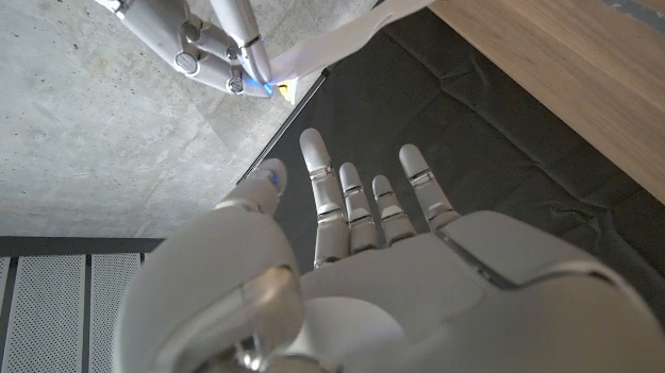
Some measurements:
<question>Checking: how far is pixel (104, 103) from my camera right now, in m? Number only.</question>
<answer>0.72</answer>
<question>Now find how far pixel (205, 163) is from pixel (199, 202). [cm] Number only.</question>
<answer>27</answer>
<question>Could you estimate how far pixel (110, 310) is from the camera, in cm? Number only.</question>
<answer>97</answer>
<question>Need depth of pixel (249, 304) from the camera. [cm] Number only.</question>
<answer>4</answer>
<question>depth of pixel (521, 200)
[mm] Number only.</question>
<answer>476</answer>
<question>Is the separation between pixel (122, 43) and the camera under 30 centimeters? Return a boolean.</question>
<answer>false</answer>
